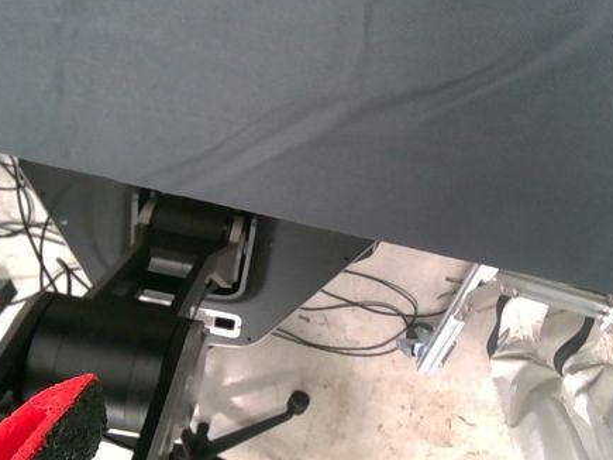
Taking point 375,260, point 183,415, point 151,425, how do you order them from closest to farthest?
point 151,425 < point 183,415 < point 375,260

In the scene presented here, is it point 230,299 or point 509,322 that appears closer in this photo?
point 230,299

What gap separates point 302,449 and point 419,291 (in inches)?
29.35

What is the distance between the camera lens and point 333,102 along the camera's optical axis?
228 millimetres

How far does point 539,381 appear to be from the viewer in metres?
1.284

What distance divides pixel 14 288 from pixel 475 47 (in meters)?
1.513

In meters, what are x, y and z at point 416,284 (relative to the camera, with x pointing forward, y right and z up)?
(1.392, 0.284, -0.141)

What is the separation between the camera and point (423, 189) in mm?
246

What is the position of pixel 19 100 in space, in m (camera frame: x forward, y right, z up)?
(0.235, -0.121, 0.054)

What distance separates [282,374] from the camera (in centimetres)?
159.9

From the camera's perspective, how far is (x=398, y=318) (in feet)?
4.773

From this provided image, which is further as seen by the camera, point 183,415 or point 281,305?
point 281,305

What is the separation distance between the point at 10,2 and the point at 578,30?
0.713 ft

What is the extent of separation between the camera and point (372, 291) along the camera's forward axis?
4.634 ft

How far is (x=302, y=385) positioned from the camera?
1.618 m

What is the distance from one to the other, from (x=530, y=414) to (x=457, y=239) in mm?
1111

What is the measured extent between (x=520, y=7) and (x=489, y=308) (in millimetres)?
1320

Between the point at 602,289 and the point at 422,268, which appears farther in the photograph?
the point at 422,268

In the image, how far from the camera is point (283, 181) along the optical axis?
0.248 meters

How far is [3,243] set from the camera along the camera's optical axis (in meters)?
1.366

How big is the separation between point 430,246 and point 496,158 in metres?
0.052

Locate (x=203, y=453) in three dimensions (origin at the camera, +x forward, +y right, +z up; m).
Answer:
(1.593, -0.308, -0.670)

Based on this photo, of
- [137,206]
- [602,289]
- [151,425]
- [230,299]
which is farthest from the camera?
[230,299]
